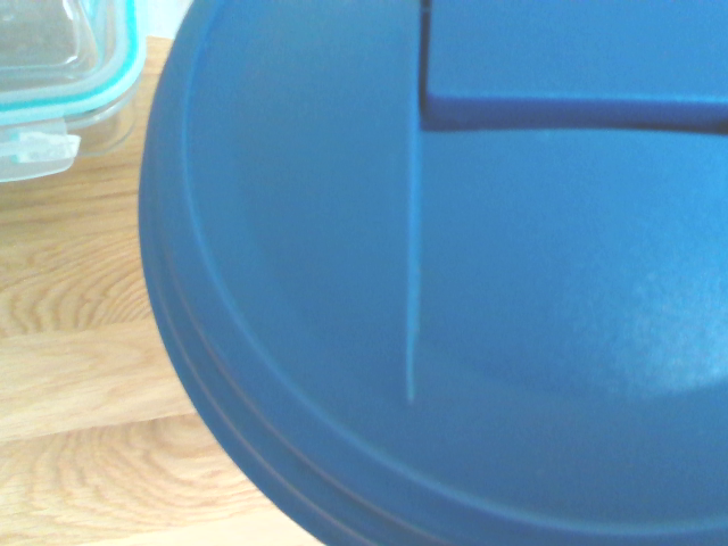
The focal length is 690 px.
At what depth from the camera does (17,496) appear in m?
0.310

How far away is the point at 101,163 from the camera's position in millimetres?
379

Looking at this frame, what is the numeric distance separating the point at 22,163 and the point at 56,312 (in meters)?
0.074

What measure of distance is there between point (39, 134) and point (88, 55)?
4.4 cm

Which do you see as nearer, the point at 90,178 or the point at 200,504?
the point at 200,504

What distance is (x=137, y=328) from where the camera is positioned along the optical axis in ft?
1.134

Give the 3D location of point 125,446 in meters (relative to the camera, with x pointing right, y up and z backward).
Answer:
(-0.111, -0.084, -0.323)

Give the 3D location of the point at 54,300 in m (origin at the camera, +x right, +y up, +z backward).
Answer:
(-0.155, -0.017, -0.346)

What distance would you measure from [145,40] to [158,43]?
80 mm

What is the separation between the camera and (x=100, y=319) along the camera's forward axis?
34.5cm

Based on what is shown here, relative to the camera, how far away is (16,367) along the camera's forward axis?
1.087ft

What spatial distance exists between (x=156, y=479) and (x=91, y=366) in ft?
0.208

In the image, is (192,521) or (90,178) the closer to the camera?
(192,521)

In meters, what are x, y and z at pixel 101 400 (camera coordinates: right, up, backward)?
(-0.125, -0.064, -0.330)

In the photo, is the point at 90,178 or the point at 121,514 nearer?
the point at 121,514

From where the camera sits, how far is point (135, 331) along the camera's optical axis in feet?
1.131

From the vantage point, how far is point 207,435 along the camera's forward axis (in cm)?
33.0

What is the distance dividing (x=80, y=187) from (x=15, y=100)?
7.0 centimetres

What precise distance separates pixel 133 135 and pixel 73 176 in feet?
0.131

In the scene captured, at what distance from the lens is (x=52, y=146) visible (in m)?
0.327

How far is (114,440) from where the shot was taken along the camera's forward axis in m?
0.324
